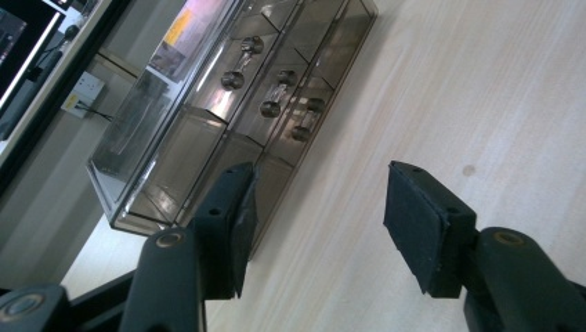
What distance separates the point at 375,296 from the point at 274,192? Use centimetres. 10.3 centimetres
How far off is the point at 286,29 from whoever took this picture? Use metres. 0.201 metres
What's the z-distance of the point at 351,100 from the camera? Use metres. 0.233 metres
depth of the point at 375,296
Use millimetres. 164 millimetres
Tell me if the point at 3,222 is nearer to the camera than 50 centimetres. No
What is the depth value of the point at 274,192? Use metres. 0.230 metres
